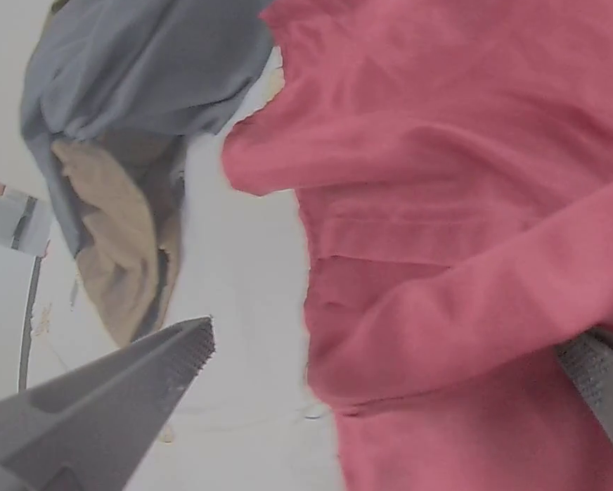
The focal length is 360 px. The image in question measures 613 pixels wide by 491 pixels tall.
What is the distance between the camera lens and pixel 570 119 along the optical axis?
0.098 meters

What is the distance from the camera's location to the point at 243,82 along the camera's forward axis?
0.272 m

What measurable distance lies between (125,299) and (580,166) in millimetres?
335

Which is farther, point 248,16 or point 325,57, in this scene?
point 248,16

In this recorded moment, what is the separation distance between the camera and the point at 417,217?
134 mm

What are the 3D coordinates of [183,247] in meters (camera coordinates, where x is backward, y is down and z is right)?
(-0.284, 0.004, -0.094)

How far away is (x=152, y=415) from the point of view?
83 mm

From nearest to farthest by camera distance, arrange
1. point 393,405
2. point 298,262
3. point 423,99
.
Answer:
1. point 393,405
2. point 423,99
3. point 298,262

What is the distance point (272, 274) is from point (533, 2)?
0.615 ft

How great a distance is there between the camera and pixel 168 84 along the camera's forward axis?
0.835ft

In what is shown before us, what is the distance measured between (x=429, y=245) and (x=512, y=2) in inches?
4.59

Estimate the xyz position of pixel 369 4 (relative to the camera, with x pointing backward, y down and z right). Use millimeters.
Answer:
(-183, -142, 34)

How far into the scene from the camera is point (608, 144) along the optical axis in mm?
87

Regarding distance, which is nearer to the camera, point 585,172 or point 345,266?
point 585,172

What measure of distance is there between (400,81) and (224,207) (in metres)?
0.150

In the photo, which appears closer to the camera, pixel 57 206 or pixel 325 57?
pixel 325 57

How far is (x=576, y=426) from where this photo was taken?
0.275ft

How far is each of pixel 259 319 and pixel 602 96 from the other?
18.9 cm

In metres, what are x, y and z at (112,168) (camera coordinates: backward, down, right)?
(-0.271, -0.052, -0.153)

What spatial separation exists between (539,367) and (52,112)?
332mm

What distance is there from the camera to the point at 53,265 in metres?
0.627

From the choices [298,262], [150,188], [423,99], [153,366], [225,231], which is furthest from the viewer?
[150,188]

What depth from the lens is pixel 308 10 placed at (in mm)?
211
